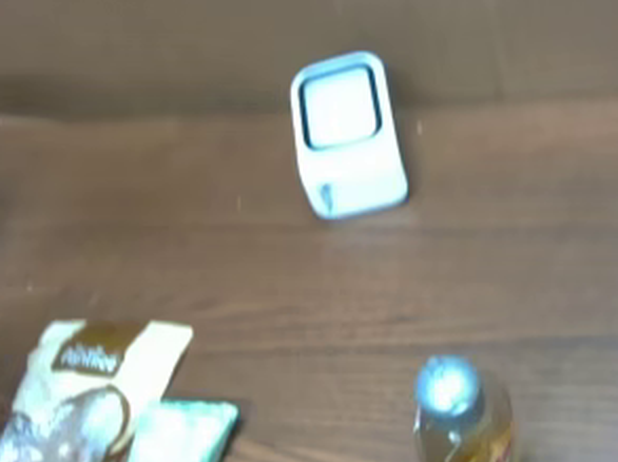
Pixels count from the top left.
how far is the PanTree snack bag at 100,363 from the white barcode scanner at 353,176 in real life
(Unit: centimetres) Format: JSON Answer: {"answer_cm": 26.9}
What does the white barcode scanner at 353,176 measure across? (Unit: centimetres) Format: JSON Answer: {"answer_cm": 8.8}
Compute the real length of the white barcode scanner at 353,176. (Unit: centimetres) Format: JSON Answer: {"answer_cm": 14.4}
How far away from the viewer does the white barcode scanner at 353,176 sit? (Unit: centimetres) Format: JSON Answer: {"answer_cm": 59.4}
